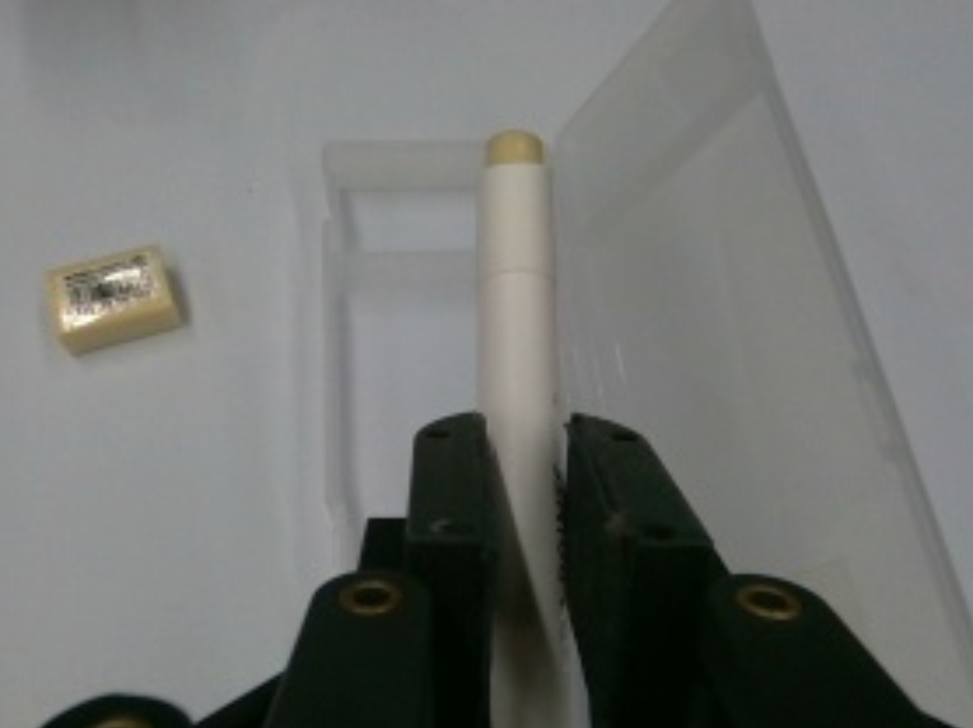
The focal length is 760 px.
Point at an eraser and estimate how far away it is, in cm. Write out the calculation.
Location: (110, 295)
Opposite edges: (54, 314), (169, 284)
Apparent size = √((169 − 54)² + (314 − 284)²) = 119 px
Physical size ≈ 3.2 cm
Distance from the camera = focal length × physical size / apparent size = 760 × 3.2 / 119 = 20.4 cm
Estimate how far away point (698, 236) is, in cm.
18.1
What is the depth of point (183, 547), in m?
0.20
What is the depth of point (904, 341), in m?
0.24
